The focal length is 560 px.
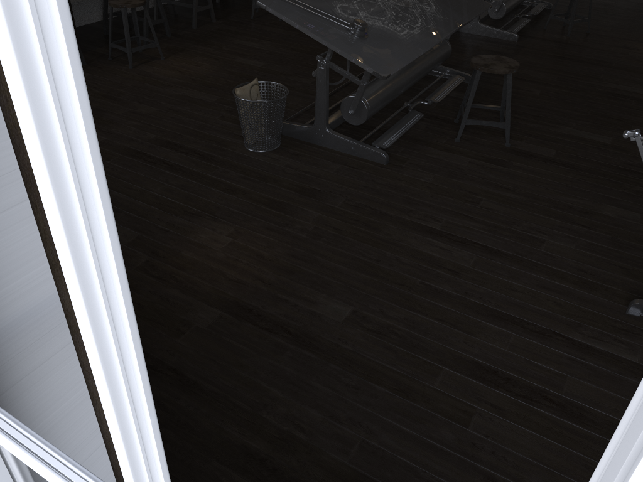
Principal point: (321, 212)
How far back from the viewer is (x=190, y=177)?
3321mm

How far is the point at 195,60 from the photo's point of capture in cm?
508

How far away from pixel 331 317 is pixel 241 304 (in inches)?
15.6

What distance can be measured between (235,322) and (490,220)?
4.96 ft

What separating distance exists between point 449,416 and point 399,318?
1.64 ft

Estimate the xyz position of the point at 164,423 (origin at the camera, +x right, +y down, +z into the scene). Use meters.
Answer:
(-0.54, 0.73, 1.91)

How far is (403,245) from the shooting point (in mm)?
2815

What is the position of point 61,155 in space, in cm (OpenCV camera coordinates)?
(-12, -3, 26)

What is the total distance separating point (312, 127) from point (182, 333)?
1.83 m

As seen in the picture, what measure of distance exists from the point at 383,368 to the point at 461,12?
3041mm

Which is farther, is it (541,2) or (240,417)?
(541,2)

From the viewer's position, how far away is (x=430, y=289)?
8.32ft

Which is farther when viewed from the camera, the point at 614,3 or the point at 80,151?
the point at 614,3

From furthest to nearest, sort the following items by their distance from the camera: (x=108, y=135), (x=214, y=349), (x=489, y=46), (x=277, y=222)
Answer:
1. (x=489, y=46)
2. (x=108, y=135)
3. (x=277, y=222)
4. (x=214, y=349)

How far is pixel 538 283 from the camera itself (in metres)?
2.59

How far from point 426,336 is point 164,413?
1.06 meters

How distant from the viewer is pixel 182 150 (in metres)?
3.60

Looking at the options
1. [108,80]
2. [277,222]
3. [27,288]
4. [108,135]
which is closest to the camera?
[27,288]

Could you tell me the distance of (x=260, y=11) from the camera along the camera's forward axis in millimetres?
6616

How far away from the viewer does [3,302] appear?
0.70m

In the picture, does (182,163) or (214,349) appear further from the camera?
(182,163)

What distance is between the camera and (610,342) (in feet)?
7.54

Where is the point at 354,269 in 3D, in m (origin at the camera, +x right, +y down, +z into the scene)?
(0.16, 0.27, 2.64)
